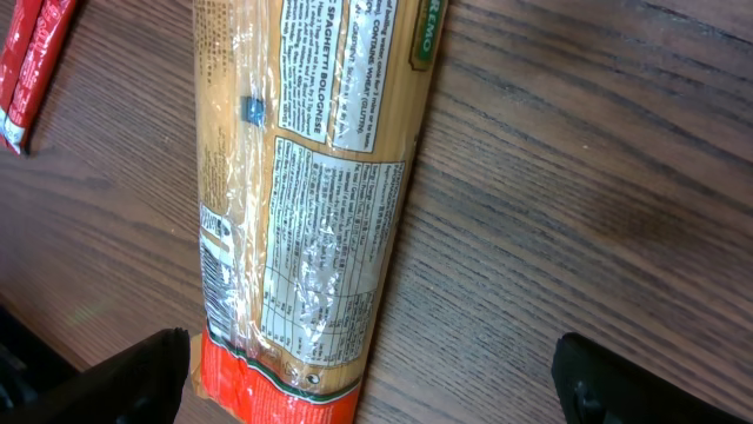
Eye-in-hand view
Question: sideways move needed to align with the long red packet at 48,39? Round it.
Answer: Left by 16 centimeters.

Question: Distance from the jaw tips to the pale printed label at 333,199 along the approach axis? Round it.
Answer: 3 centimeters.

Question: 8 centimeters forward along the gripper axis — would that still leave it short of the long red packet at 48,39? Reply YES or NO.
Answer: YES.

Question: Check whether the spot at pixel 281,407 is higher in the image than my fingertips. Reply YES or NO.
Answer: NO.

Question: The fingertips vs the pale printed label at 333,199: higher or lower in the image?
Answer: Lower.

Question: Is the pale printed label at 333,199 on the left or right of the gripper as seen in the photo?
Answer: Left.

